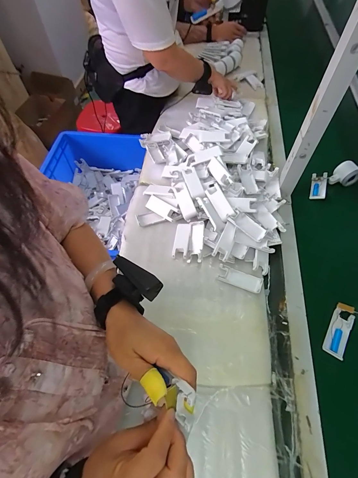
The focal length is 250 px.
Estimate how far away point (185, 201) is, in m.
0.671
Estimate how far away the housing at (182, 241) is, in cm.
64.5
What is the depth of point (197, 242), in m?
0.626
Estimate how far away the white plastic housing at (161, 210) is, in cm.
69.4
